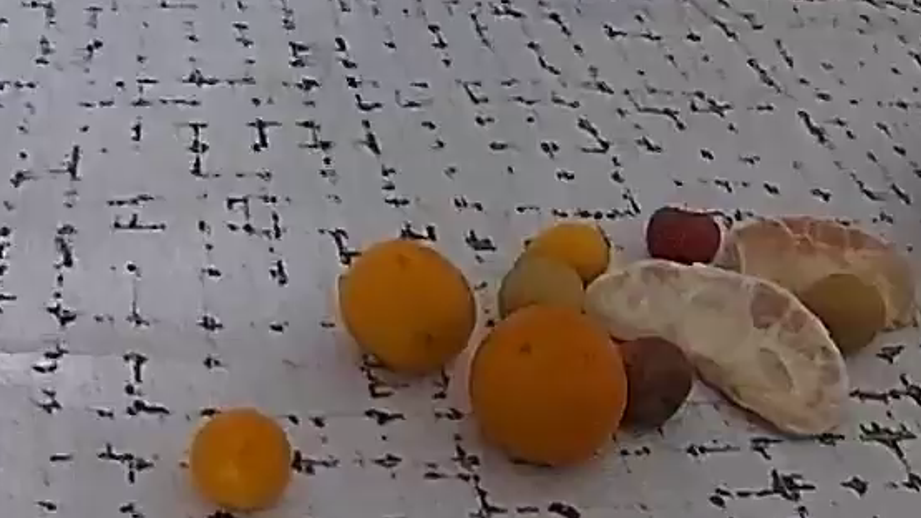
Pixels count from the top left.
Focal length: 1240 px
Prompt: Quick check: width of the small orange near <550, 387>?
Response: 4.3 cm

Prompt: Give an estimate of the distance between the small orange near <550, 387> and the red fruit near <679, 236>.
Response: 11.8 cm

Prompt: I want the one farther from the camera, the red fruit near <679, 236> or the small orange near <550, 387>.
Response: The red fruit

